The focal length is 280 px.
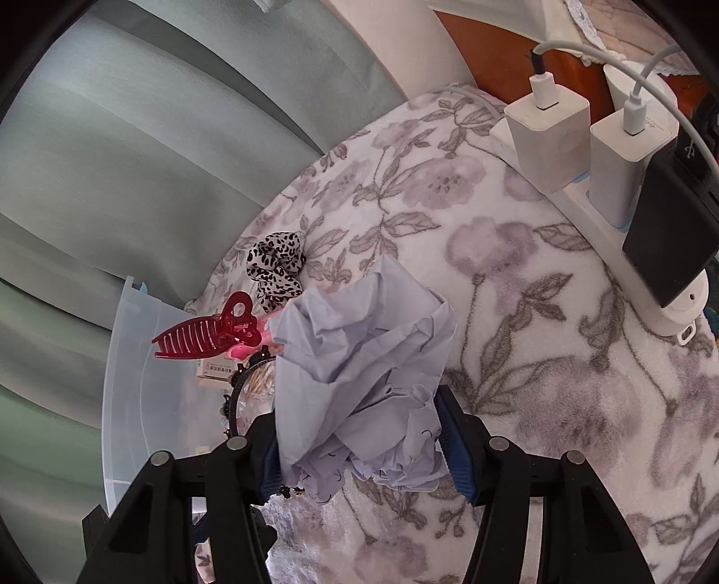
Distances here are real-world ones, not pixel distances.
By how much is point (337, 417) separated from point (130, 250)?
1.450ft

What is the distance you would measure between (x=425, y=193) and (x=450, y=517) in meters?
0.24

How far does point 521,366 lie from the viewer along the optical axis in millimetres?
133

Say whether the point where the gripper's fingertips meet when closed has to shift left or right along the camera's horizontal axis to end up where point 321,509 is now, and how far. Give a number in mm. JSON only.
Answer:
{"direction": "left", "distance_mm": 35}

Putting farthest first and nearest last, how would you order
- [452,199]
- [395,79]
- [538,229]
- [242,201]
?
[242,201]
[395,79]
[452,199]
[538,229]

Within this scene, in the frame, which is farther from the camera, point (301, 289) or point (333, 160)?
point (333, 160)

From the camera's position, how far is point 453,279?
0.17m

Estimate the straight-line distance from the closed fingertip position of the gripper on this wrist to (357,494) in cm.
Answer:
9.8

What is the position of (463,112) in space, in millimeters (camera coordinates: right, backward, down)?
(100, -210, -205)

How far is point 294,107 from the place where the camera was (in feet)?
0.78

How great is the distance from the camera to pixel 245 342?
0.710 feet

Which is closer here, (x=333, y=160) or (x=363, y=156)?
(x=363, y=156)

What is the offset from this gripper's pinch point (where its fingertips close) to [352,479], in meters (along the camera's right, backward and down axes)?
(-0.010, -0.045, 0.081)

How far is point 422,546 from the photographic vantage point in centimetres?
12.7

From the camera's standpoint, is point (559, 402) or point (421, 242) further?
point (421, 242)

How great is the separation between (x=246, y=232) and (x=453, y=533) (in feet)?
1.43

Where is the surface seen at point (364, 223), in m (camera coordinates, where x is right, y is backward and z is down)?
(0.000, -0.242, -0.084)

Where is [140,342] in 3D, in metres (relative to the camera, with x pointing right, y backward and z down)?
(-0.257, -0.241, 0.030)

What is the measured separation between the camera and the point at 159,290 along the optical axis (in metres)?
0.42

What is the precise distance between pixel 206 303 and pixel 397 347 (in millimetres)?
462

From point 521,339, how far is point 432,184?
0.14 meters

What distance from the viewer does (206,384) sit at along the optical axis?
283mm

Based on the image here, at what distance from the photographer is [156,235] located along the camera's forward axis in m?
0.31

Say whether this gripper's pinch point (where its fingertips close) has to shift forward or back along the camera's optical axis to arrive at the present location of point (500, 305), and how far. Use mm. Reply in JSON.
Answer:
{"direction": "forward", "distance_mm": 21}

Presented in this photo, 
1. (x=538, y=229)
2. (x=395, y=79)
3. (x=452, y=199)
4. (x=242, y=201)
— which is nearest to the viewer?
(x=538, y=229)

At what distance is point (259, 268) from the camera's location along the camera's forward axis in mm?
245

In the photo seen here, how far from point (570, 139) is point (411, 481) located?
6.73 inches
